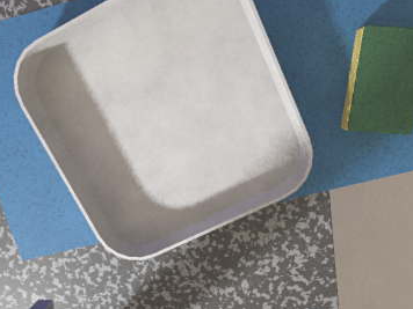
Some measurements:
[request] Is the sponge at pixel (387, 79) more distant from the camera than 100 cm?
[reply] no
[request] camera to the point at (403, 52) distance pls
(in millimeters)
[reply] 451 mm or so.
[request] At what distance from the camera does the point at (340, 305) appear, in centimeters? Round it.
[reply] Close to 119 cm.
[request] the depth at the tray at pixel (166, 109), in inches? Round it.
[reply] Maybe 19 in.
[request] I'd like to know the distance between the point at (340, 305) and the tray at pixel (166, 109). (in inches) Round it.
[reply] Somewhere around 39 in.
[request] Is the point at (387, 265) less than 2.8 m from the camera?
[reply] yes
